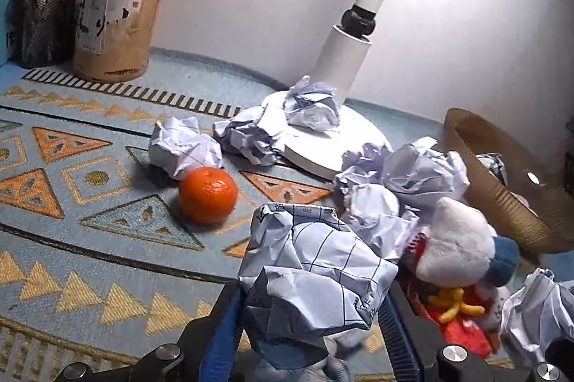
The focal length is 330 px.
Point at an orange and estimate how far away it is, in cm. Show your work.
Position in the image: (207, 194)
Edges: (186, 217), (228, 172)
Apparent span = sqrt((228 - 186)**2 + (217 - 172)**2) = 62 px
True span ~ 4.1 cm
Distance from the camera = focal length * true span / apparent span = 330 * 4.1 / 62 = 21.8 cm
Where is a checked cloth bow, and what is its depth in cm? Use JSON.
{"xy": [303, 377], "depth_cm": 15.1}
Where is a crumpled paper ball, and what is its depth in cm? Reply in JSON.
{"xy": [313, 271], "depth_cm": 10.5}
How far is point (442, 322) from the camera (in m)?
0.20
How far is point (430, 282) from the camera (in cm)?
20.8
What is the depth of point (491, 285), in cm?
20.8
